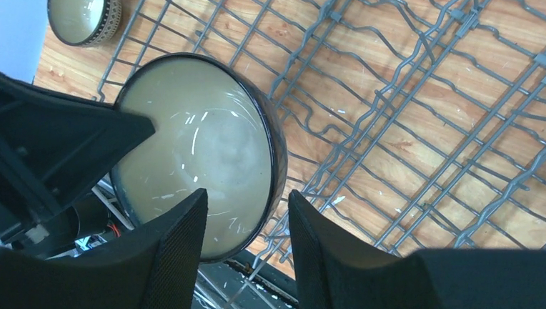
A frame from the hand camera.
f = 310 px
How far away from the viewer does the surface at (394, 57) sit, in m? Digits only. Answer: 0.333
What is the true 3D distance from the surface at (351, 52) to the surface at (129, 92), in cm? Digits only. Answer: 24.5
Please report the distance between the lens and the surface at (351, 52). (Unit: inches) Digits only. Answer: 13.5
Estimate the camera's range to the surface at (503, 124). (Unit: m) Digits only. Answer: 0.297
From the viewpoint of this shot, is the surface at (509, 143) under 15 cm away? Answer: no
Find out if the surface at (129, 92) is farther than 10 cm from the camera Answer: yes
